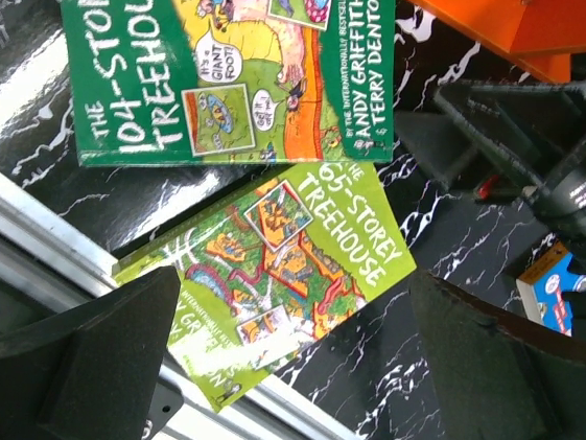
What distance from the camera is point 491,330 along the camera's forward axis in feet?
0.294

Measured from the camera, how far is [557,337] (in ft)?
0.281

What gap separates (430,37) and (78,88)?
26.1cm

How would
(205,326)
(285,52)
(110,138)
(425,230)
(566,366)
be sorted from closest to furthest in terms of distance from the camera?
(566,366) < (110,138) < (285,52) < (205,326) < (425,230)

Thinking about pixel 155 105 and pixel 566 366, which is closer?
pixel 566 366

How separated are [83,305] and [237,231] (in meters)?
0.179

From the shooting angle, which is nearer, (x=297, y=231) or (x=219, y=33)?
(x=219, y=33)

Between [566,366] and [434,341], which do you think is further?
[434,341]

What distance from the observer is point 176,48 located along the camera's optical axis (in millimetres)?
232

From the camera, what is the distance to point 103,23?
8.64 inches

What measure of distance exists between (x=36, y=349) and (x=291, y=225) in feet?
0.749

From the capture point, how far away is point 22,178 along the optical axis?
246mm

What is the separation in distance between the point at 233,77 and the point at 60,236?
0.150 metres

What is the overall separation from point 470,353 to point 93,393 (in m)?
0.089

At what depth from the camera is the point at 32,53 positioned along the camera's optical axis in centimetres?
23.2

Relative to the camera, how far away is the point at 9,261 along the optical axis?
0.849 ft

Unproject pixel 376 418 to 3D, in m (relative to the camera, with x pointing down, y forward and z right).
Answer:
(0.210, 0.423, 0.088)

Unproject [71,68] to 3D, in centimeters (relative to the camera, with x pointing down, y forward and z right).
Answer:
(-8.1, 21.9, -11.8)

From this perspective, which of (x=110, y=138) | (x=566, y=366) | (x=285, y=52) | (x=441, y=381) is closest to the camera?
(x=566, y=366)

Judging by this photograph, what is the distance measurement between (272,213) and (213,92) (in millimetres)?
90

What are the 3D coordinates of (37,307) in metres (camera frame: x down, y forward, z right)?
(0.057, 0.262, -0.166)

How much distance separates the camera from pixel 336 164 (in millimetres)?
297

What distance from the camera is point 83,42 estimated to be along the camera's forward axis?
218 millimetres
